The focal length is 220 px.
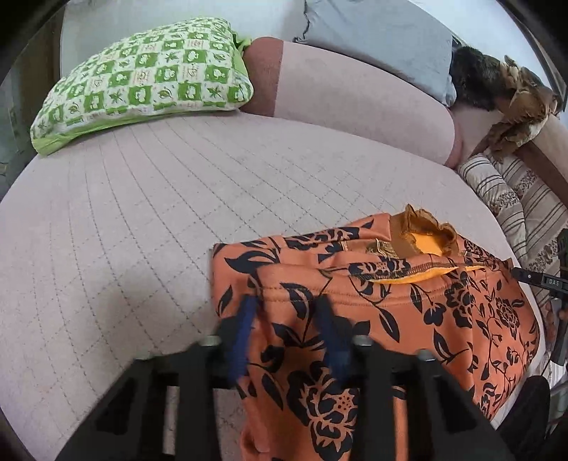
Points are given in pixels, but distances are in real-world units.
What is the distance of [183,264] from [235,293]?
0.197 ft

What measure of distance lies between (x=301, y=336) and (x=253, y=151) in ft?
0.942

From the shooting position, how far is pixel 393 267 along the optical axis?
16.5 cm

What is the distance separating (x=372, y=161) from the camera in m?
0.401

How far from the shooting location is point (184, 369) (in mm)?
61

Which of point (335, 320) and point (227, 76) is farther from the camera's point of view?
point (227, 76)

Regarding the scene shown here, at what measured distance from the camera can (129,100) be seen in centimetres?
25.6

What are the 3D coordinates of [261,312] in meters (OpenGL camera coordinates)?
(-0.012, -0.040, -0.118)

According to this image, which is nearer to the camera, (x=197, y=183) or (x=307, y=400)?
(x=307, y=400)

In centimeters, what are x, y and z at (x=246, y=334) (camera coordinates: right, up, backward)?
(-1.6, -4.1, -9.1)

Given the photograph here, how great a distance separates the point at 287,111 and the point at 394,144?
0.337 meters

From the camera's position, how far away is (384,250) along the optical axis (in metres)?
0.193

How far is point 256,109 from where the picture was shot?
46.6 centimetres

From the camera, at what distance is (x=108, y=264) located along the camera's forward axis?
15.3 centimetres

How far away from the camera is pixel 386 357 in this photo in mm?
66

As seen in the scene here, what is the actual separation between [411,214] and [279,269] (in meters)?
0.201

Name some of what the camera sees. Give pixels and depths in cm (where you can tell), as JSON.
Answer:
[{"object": "grey pillow", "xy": [383, 39]}, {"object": "pink bolster", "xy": [348, 103], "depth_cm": 46.8}, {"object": "bed", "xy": [106, 230], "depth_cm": 17.3}, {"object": "green checked pillow", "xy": [142, 78]}]

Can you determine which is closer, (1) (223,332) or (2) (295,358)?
(1) (223,332)
